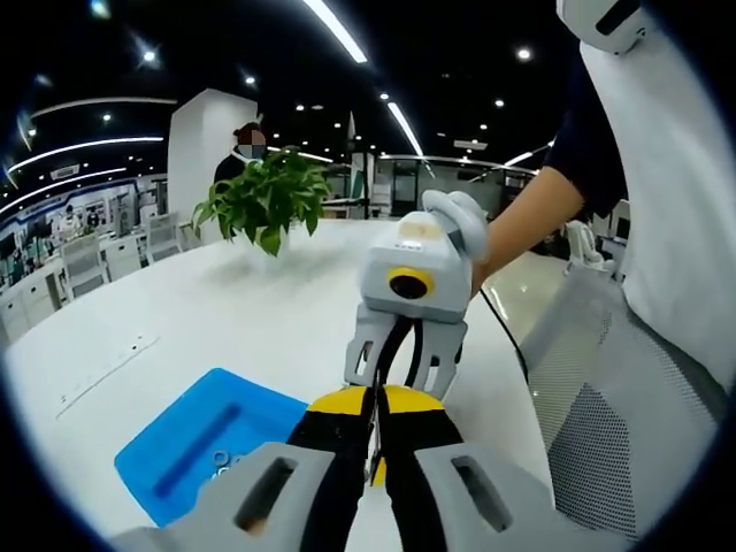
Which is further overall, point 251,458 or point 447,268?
point 447,268

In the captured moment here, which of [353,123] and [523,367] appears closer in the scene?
[523,367]

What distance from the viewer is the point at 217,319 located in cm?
37.8

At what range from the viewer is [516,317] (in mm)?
2087

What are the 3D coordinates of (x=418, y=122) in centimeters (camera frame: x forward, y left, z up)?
(420.5, -91.5, 316.0)

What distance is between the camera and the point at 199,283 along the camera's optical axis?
0.53m

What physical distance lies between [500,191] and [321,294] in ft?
18.94

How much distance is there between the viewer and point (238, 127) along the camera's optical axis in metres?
2.57

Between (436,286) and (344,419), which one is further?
(436,286)

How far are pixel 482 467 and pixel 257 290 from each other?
0.55 meters

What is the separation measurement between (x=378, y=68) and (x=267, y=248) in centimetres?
345.1

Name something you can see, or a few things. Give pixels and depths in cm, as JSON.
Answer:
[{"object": "potted plant", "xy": [262, 201], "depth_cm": 47.6}]

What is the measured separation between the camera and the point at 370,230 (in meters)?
1.32

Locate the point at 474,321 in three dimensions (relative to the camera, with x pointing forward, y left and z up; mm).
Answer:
(405, -181, -79)

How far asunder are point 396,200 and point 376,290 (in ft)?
18.08

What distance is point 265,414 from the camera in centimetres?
19.0

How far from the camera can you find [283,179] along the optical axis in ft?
1.73

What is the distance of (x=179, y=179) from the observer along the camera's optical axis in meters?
2.31
